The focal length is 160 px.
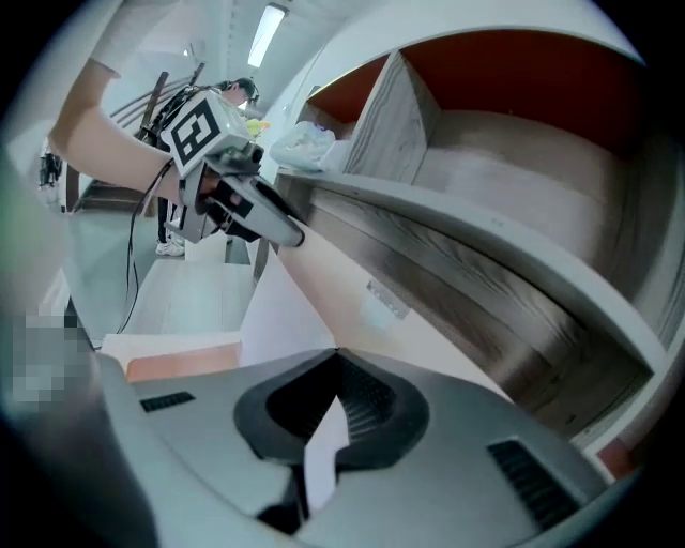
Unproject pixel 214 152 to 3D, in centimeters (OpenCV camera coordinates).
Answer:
(-13.4, -12.6, 12.0)

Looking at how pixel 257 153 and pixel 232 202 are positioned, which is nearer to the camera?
pixel 232 202

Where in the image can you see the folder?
(181, 362)

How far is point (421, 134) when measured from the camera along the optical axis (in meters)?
0.189

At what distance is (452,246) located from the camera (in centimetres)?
18.4

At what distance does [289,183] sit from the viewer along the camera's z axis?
408 millimetres

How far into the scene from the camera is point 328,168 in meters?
0.201

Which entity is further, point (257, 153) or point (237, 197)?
point (257, 153)

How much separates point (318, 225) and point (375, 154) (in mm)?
286

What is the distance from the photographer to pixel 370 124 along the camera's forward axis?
0.491ft

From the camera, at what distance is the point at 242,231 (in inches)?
8.12

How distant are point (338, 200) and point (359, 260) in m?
0.160

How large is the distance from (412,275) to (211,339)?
338 mm

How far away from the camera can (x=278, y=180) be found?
39.1 cm

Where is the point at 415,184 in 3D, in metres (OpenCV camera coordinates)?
(0.120, -0.142, 0.229)

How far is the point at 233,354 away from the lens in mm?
235

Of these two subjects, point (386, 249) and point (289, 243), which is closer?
point (289, 243)

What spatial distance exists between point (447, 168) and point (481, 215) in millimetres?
185
